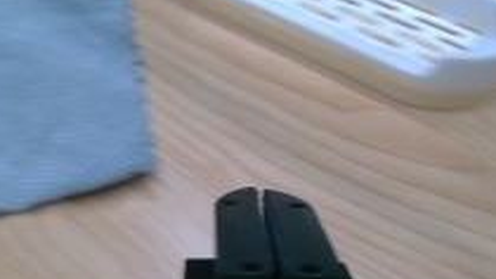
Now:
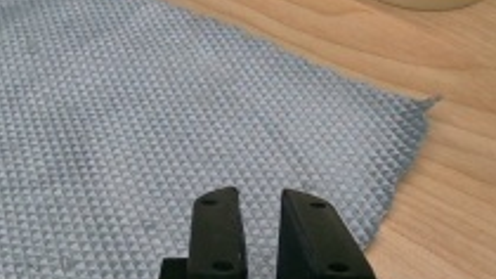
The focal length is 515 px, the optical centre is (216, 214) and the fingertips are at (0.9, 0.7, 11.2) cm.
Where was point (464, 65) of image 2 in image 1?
[476, 168]
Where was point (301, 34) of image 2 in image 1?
[317, 130]
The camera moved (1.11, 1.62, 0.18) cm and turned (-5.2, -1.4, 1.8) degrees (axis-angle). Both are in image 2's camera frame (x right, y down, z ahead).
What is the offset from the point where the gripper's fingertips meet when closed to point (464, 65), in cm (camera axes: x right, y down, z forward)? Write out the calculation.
Match in image 1: (476, 168)
Lens distortion: small
Corrected for the turn = (476, 168) rotated by (5.2, 1.4, -1.8) degrees = (493, 111)
Parallax in y = 111 - 65 = 46 px
Pixels from centre = 111 - 214 = -103 px
Depth = (focal length · move down - pixels from centre · move ahead) / parallax = (515 · 1.62 - (-103) · 0.18) / 46 = (834.3 - (-18.54)) / 46 = 852.84 / 46 = 18.5 cm
Right of the camera = (x - centre x) · depth / focal length = (464 - 216) · 18.5 / 515 = 8.9 cm
Down from the camera = (y - centre y) · depth / focal length = (65 - 214) · 18.5 / 515 = -5.4 cm
From the fingertips = (right, down, depth) - fingertips = (8.9, -5.4, 18.5) - (0.9, 0.7, 11.2) = (8.0, -6.1, 7.3) cm
Between the fingers? no
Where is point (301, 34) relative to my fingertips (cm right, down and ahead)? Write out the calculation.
Match in image 1: (317, 130)
Lens distortion: small
Corrected for the turn = (317, 130) rotated by (5.2, 1.4, -1.8) degrees = (329, 77)
Parallax in y = 77 - 34 = 43 px
Pixels from centre = 77 - 214 = -137 px
Depth = (focal length · move down - pixels from centre · move ahead) / parallax = (515 · 1.62 - (-137) · 0.18) / 43 = (834.3 - (-24.66)) / 43 = 858.96 / 43 = 20.0 cm
Right of the camera = (x - centre x) · depth / focal length = (301 - 216) · 20.0 / 515 = 3.3 cm
Down from the camera = (y - centre y) · depth / focal length = (34 - 214) · 20.0 / 515 = -7.0 cm
From the fingertips = (right, down, depth) - fingertips = (3.3, -7.0, 20.0) - (0.9, 0.7, 11.2) = (2.4, -7.7, 8.8) cm
Between the fingers? no
